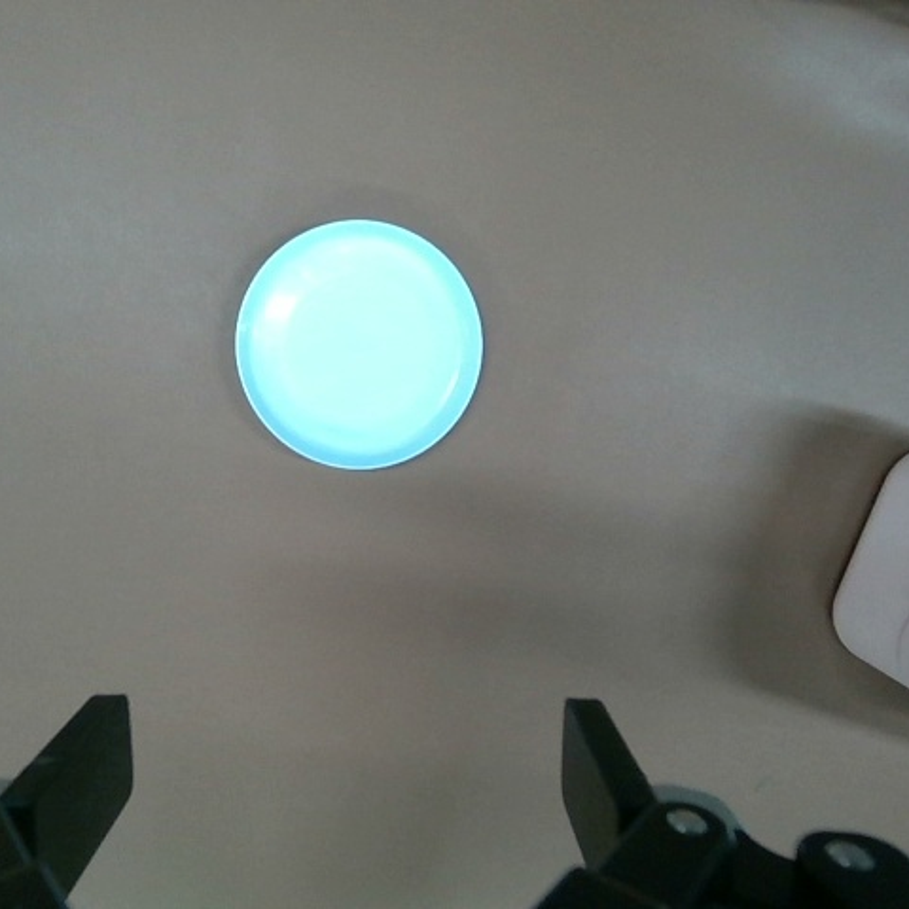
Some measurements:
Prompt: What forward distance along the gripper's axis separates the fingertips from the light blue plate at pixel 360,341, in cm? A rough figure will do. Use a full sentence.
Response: Depth-wise, along the approach, the light blue plate at pixel 360,341 lies in front of the fingers by 41 cm.

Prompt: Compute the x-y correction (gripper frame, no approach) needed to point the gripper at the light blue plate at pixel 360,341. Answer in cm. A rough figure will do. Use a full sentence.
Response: To line the gripper up with the light blue plate at pixel 360,341 in its own frame, it should move 1 cm left and 12 cm up.

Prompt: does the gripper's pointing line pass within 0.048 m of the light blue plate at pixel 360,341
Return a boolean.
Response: False

